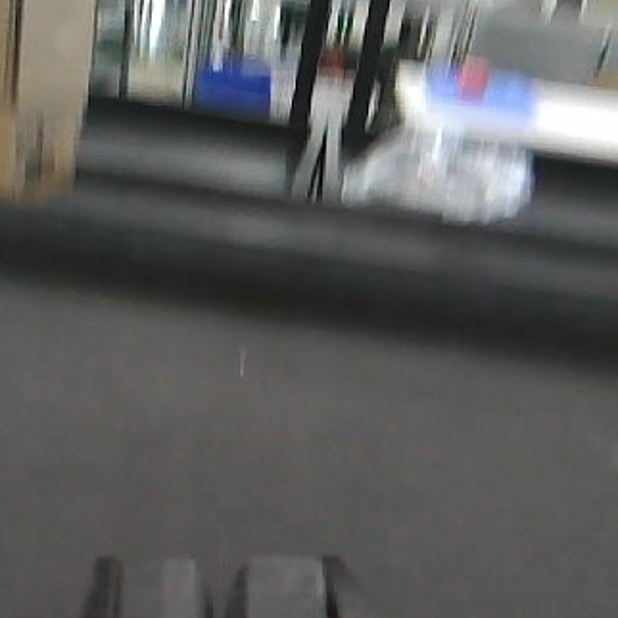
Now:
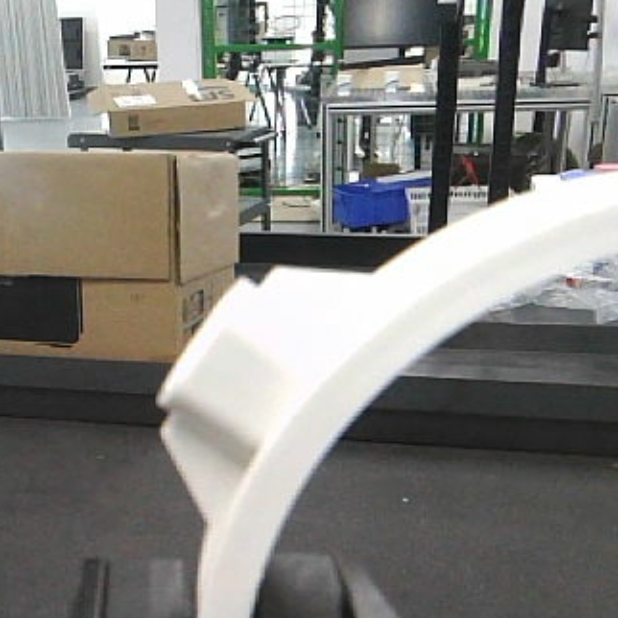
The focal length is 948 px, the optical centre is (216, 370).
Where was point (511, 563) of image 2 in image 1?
[343, 437]
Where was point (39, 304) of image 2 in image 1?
out of view
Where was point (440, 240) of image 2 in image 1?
moved
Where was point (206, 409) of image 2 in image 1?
moved
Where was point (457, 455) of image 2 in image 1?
[299, 329]
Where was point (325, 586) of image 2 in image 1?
on the gripper
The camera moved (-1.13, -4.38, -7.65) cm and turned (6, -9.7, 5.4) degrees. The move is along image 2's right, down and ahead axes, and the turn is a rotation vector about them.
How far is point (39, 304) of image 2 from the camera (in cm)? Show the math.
In image 1: out of view, so can't triangulate
Estimated depth ~ 101.6 cm
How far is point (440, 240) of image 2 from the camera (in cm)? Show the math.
In image 1: it moved, so can't triangulate
Estimated depth ~ 9.1 cm
